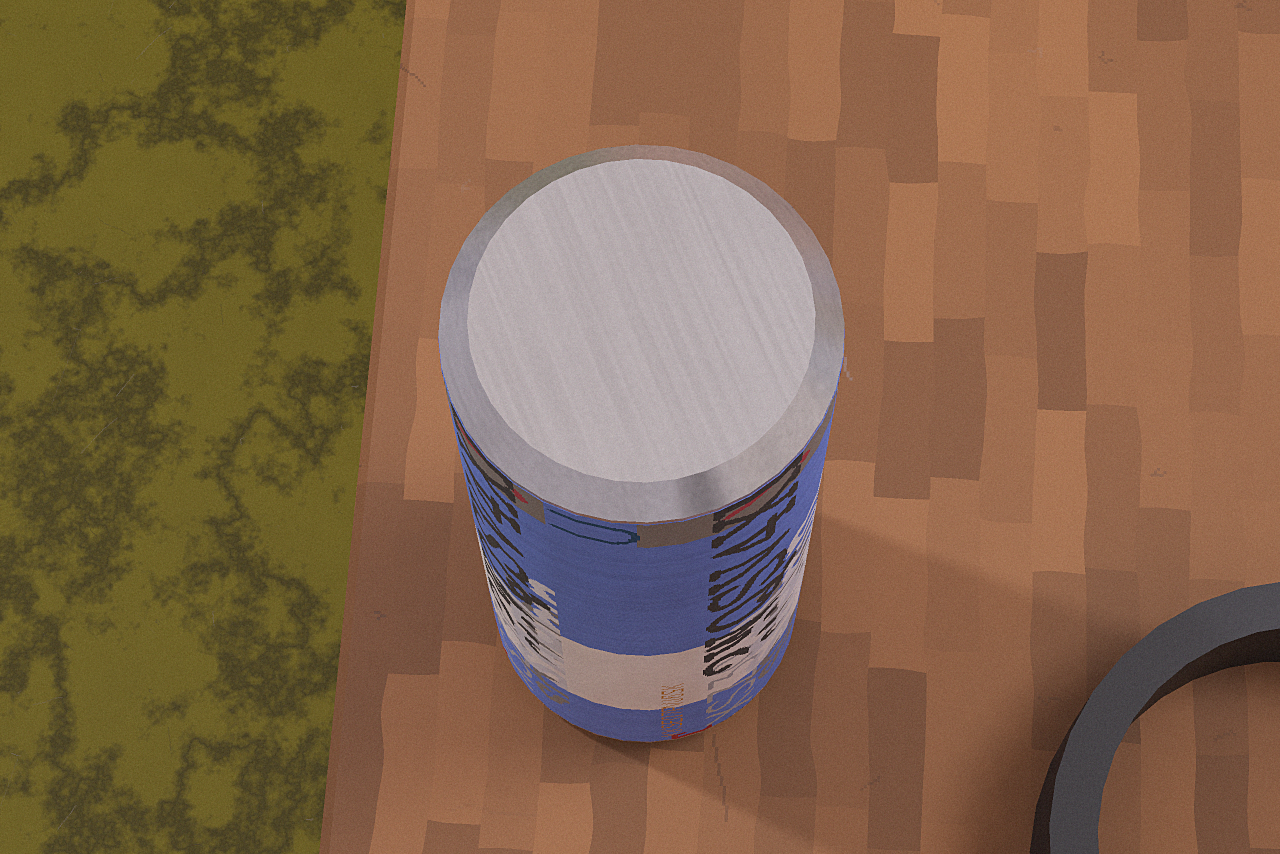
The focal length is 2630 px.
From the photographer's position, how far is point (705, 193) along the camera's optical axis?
0.345m

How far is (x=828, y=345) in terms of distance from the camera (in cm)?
34.0

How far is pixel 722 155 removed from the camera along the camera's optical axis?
495 millimetres

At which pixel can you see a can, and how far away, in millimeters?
(642,430), 334 millimeters

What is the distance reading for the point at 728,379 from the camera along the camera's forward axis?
0.337m

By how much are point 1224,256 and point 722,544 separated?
17.4cm

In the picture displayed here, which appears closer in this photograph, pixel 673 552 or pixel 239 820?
pixel 673 552

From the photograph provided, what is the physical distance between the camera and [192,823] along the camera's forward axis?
1.179 m

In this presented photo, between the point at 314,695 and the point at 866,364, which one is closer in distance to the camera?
the point at 866,364

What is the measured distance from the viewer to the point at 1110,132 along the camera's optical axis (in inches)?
19.53

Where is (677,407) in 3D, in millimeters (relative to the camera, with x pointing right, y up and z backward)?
(5, 2, -335)

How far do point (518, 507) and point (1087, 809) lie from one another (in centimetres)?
13.2

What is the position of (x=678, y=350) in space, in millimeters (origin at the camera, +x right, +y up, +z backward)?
(5, 10, -338)

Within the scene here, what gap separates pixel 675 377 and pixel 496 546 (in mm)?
56

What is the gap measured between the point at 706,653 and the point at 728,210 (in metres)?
0.086

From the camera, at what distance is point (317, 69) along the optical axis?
1.305m

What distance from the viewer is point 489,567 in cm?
40.6
